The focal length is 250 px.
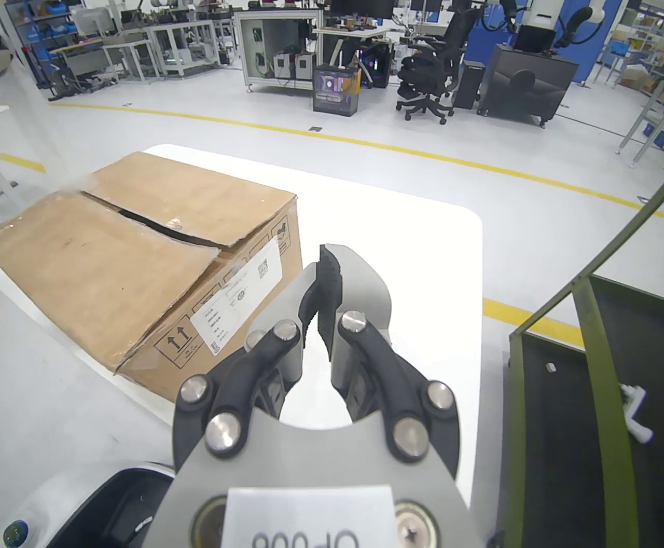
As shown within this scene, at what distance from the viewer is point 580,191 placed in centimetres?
181.5

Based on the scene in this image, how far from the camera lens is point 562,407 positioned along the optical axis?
702 mm

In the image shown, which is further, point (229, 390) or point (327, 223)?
point (327, 223)

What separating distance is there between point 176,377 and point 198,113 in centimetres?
335.4

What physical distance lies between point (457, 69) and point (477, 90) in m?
0.549

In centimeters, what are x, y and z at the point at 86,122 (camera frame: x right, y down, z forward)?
(-271.1, -161.3, 262.6)

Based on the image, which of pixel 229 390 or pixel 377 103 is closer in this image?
pixel 229 390

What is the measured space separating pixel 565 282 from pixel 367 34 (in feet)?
9.465

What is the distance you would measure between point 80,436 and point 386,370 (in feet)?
3.836

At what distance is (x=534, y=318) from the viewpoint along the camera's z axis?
0.776 metres

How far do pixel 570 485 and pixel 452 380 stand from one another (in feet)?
2.316

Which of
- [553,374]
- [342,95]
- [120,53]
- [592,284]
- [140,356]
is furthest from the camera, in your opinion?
[120,53]

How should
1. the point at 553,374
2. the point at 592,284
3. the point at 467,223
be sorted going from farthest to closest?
the point at 553,374 → the point at 592,284 → the point at 467,223

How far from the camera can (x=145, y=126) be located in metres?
2.492

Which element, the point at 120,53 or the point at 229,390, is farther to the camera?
the point at 120,53

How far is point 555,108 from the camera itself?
2495 millimetres

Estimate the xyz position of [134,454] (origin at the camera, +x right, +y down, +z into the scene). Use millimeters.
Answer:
(-592, 592, 722)

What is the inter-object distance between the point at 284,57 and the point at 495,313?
351.3 cm

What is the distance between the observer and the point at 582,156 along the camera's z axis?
7.313 feet

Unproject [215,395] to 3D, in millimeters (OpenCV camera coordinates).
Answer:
(-31, 38, 70)

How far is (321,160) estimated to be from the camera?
79.25 inches

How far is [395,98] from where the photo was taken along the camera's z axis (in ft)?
10.371

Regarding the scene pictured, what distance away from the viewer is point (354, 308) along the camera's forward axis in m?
0.099
